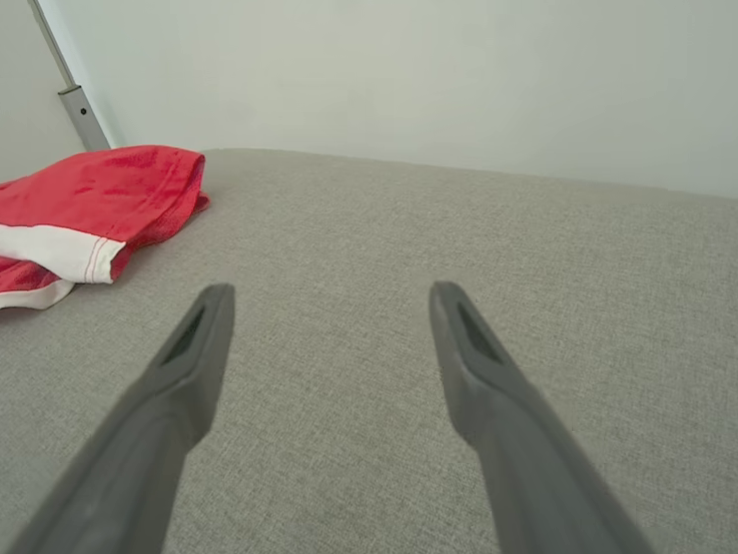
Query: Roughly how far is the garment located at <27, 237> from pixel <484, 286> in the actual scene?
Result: That's roughly 29.9 centimetres.
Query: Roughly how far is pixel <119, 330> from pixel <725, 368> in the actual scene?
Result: That's roughly 30.0 centimetres.
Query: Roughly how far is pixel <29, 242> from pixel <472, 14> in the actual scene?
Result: That's roughly 42.9 centimetres.
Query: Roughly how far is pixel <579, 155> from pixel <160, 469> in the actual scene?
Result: That's roughly 50.8 centimetres.
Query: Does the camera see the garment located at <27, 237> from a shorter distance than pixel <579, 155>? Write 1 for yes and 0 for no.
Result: 1
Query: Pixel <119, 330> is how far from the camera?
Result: Depth: 28.3 centimetres.
